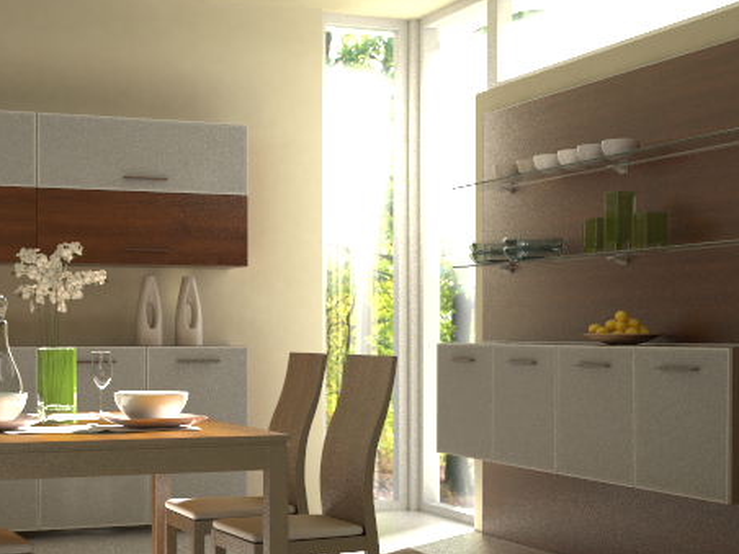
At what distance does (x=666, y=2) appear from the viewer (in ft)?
21.5

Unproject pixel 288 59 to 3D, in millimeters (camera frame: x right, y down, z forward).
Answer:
(-473, -1263, 8558)

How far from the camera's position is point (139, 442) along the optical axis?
4086 mm

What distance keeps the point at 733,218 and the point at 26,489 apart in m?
3.92

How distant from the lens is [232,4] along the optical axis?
332 inches

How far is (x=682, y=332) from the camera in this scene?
6097 mm

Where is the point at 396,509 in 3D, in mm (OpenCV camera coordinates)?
(166, 1425, 8829)

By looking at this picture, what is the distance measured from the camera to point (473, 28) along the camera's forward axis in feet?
27.3

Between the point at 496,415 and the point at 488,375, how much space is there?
211 mm

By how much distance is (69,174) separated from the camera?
303 inches

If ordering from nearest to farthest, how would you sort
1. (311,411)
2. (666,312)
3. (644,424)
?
(311,411) → (644,424) → (666,312)

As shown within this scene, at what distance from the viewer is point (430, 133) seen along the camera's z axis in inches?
347

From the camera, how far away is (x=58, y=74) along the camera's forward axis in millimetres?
8035

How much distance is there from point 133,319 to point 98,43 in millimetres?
1540

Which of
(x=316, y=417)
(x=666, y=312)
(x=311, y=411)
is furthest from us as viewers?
(x=316, y=417)

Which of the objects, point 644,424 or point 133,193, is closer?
point 644,424

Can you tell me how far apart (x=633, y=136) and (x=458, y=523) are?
2.74 m

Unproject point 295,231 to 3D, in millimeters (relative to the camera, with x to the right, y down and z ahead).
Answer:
(-436, -265, 8532)

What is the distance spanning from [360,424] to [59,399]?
100 centimetres

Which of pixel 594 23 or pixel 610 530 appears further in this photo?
pixel 594 23

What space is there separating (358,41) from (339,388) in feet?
6.87

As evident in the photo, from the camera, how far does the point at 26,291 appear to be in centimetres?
490

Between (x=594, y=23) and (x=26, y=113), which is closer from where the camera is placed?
(x=594, y=23)
